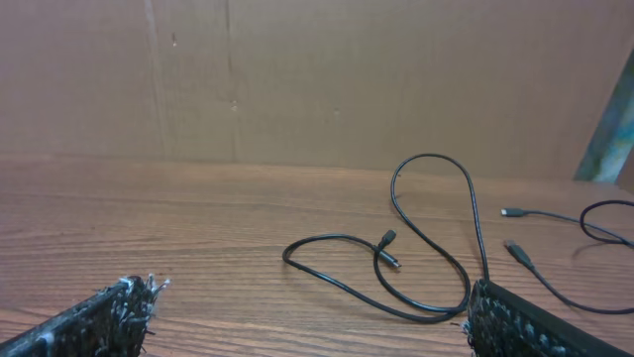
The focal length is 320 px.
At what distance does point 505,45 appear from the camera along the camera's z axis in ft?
1.76

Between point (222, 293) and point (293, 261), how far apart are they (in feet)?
0.29

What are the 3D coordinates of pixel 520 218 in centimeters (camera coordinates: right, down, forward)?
(31.2, 6.3, 48.3)

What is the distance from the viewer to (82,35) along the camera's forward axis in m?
0.56

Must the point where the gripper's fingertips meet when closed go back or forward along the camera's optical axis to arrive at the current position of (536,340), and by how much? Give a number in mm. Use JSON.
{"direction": "back", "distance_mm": 28}

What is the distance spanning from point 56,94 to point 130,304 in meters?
0.72

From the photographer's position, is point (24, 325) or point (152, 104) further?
point (152, 104)

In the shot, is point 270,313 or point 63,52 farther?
point 63,52

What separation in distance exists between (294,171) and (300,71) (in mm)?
182

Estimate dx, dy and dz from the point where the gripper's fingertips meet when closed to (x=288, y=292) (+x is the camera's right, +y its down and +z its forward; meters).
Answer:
(-0.027, 0.087, 0.244)

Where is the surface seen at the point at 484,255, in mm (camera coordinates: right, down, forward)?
(209, 96, 392)

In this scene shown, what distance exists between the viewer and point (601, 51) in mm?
534

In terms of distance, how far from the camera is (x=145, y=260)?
1.240 feet

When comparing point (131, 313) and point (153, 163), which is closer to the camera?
point (131, 313)

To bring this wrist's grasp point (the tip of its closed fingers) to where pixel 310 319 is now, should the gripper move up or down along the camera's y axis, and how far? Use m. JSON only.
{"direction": "down", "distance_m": 0.102}

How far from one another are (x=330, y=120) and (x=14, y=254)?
1.606ft

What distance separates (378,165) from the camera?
63.3cm

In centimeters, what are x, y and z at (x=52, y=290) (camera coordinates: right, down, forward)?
(-27.2, 11.8, 33.2)

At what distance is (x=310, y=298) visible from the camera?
0.33 metres

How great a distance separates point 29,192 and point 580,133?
96.0 centimetres

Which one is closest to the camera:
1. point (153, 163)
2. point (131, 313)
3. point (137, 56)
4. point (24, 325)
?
point (131, 313)

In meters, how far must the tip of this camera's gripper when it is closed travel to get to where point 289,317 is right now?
0.24

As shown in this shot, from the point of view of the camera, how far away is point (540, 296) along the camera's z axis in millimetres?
343

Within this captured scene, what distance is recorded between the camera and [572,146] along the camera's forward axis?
601 mm

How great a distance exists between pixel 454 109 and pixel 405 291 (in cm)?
37.7

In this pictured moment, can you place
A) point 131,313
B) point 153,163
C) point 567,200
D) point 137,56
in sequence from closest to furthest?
point 131,313
point 567,200
point 137,56
point 153,163

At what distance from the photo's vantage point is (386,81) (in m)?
0.57
